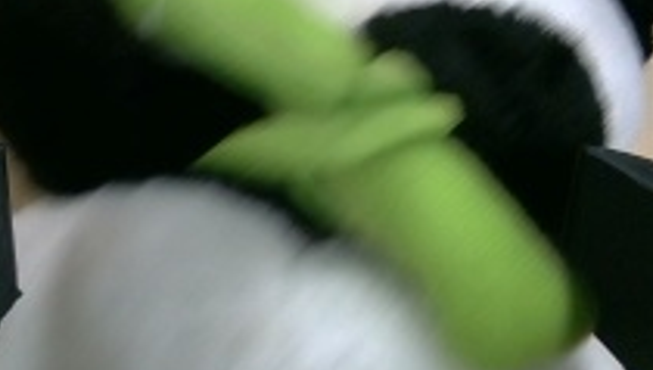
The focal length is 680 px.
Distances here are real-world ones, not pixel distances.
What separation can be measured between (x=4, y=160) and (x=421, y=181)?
6.0 cm

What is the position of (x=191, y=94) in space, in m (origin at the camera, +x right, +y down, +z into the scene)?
(-0.025, -0.016, 0.120)

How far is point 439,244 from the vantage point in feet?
0.341

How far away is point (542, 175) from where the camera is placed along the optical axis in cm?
11.5

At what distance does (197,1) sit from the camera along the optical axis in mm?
111

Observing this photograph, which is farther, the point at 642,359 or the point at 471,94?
the point at 471,94

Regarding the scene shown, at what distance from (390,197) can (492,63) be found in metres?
0.030

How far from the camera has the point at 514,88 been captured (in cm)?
11.6

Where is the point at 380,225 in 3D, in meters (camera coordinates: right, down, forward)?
(0.008, 0.006, 0.106)

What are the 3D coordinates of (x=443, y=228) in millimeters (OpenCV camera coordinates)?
(17, 6, 104)

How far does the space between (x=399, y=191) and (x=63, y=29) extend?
2.66 inches

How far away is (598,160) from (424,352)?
38mm

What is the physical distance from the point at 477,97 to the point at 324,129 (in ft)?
0.084

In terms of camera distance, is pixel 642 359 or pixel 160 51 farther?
pixel 160 51

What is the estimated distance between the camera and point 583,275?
0.322 feet

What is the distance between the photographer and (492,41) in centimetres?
11.6

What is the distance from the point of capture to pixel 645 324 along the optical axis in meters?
0.089

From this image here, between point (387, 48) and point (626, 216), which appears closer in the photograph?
point (626, 216)

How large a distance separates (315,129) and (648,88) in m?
0.172

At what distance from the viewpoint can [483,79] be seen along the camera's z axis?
0.114m

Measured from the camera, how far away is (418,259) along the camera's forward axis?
10.5 cm
